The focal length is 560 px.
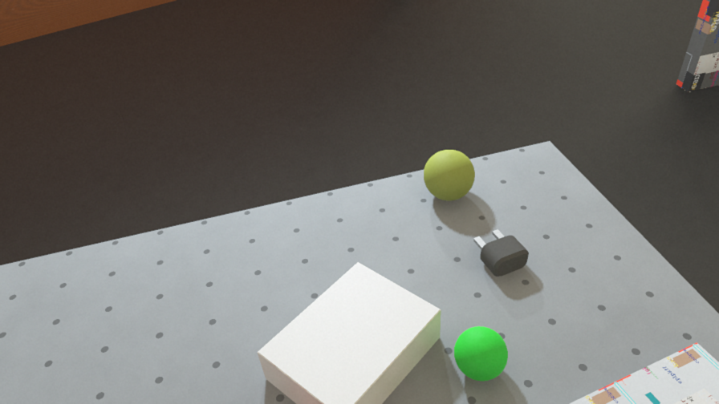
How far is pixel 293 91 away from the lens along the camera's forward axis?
239.5 cm

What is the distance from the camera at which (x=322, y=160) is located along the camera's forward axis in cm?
199.4

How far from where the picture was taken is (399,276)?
1.828 ft

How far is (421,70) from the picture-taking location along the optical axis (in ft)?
8.061

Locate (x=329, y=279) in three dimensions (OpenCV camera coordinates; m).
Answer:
(-0.030, 0.077, 0.561)

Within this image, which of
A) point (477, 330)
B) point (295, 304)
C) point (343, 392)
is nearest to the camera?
point (343, 392)

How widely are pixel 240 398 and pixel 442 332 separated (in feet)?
0.598

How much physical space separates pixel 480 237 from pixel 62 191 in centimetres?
182.2

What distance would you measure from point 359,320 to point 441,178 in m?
0.202

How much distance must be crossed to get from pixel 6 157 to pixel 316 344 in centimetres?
218.2

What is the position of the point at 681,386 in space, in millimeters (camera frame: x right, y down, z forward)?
(249, 143, 435)

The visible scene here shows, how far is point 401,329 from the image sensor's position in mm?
461

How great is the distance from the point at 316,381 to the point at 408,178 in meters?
0.311

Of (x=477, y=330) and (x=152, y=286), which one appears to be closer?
(x=477, y=330)

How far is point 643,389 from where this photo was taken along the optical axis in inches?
17.15

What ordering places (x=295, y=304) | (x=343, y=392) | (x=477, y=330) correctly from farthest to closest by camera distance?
(x=295, y=304), (x=477, y=330), (x=343, y=392)

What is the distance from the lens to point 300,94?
2374 millimetres

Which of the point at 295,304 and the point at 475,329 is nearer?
the point at 475,329

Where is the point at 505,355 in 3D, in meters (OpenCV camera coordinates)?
(0.115, 0.121, 0.444)

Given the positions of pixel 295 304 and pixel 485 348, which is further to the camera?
pixel 295 304

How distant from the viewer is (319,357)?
1.461 ft

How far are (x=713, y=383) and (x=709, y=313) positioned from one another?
0.267 feet

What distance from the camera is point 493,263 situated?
53.5cm
